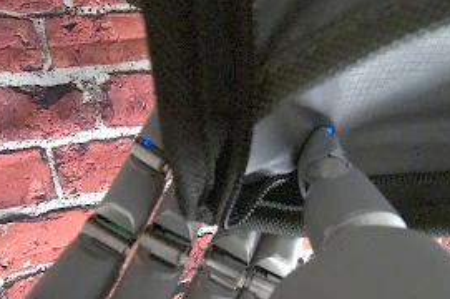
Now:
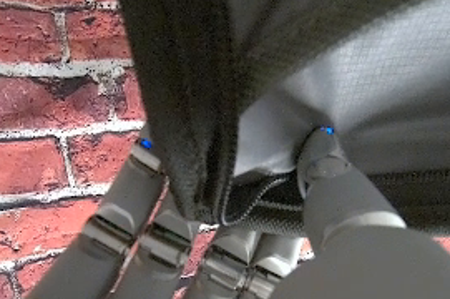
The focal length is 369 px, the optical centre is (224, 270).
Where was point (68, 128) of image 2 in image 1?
[54, 138]
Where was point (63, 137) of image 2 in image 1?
[49, 147]
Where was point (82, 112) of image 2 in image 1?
[67, 121]
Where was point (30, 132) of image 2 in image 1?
[14, 143]
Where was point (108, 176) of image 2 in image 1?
[98, 185]
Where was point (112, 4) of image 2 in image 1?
[93, 8]
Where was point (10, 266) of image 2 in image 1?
[0, 284]
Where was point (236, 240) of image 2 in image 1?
moved
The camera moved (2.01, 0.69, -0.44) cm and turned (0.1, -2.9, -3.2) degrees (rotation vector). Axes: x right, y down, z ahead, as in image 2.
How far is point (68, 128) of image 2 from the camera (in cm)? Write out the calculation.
In image 1: (54, 138)
Lens distortion: small, but non-square pixels can throw off triangulation
Depth by eye ≈ 46.2 cm
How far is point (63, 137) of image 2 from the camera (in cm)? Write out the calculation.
In image 1: (49, 147)
Lens distortion: small, but non-square pixels can throw off triangulation
Depth by eye ≈ 46.2 cm
